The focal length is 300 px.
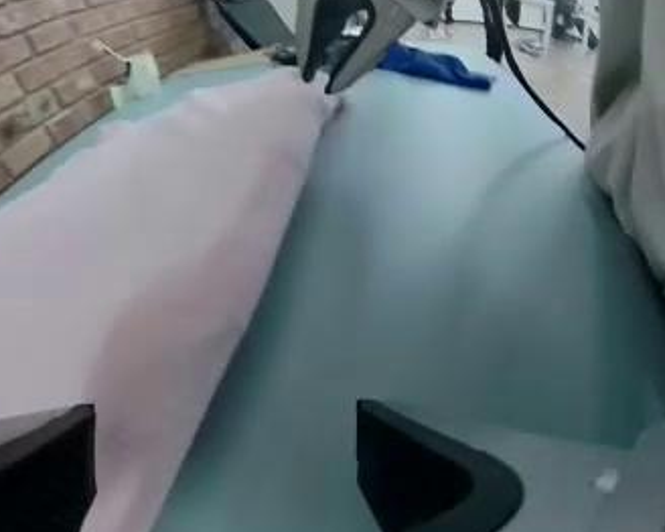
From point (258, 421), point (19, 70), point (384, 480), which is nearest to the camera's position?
point (384, 480)

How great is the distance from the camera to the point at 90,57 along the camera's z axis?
1.426ft

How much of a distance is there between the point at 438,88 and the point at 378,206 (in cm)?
32.0

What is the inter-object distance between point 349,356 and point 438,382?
0.147 ft

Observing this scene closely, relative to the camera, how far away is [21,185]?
1.040 ft

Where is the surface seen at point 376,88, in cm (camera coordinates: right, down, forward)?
(7.8, -26.5, 44.4)

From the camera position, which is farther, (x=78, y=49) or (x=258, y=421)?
(x=78, y=49)

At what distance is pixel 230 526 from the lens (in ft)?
0.319

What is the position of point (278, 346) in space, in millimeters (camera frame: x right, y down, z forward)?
(-27, 42, 158)

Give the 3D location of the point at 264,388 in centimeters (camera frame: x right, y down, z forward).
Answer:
(-3.0, 6.0, 14.1)

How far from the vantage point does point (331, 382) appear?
14.6 cm

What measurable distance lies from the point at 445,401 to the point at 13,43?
740 millimetres

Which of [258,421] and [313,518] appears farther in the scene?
[258,421]

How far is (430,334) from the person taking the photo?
0.546 ft

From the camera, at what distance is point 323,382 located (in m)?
0.146

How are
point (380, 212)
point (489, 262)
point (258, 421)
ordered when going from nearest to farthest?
point (258, 421)
point (489, 262)
point (380, 212)

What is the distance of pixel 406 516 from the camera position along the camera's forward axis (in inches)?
2.65

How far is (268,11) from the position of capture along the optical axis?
0.984 m

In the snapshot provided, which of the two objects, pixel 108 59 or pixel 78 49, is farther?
pixel 108 59

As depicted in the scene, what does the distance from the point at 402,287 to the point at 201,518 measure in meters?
0.155

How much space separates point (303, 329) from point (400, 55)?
1.741 feet

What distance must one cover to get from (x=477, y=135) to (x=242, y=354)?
32.7cm

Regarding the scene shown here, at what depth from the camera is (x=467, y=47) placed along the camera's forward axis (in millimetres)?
658
